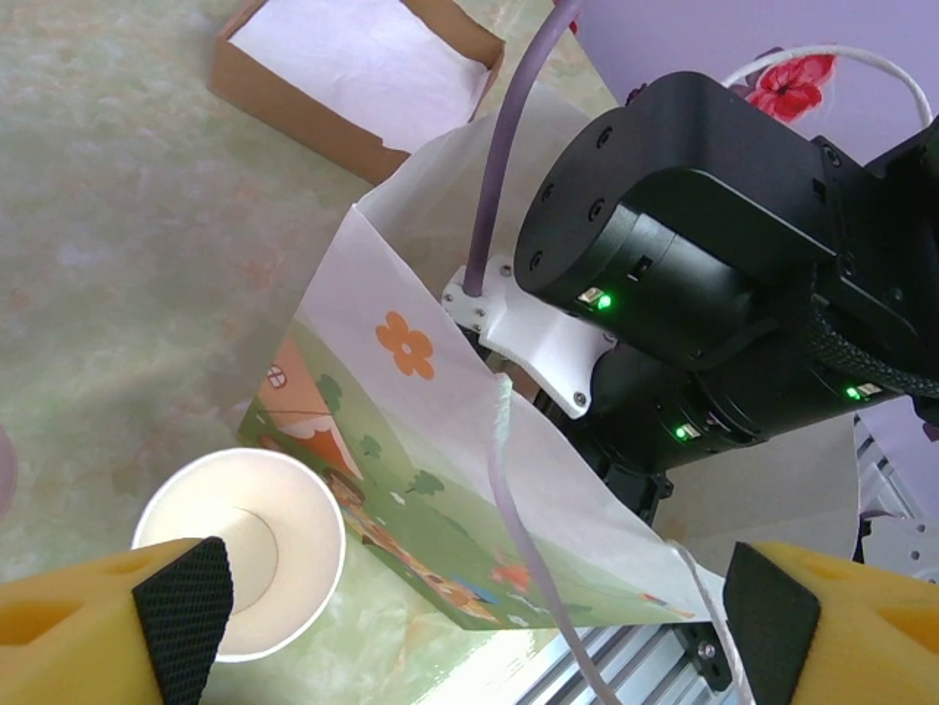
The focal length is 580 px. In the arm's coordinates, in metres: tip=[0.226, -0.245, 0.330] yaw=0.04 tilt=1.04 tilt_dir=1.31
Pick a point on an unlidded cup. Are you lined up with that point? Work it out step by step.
Unlidded cup: at (242, 550)
Going straight down, the gripper lands at: (251, 601)
Offset right in the image ≈ -0.010 m
Offset up in the image ≈ 0.028 m
Image right, in the arm's axes = (cos(yaw), sin(yaw)) = (cos(0.04), sin(0.04)) = (0.999, 0.040)
Image up, in the arm's axes = (-sin(yaw), cos(yaw)) = (-0.040, 0.999)
Move = offset right × image right + offset up × image up = -0.010 × (0.999, 0.040) + 0.028 × (-0.040, 0.999) = (-0.011, 0.028) m
Target = tip + move = (0.226, -0.245) + (-0.011, 0.028) = (0.215, -0.217) m
Distance to move = √((-0.011)² + 0.028²) = 0.030 m
Lined up (within 0.02 m)? 0.030 ≥ 0.02, so no
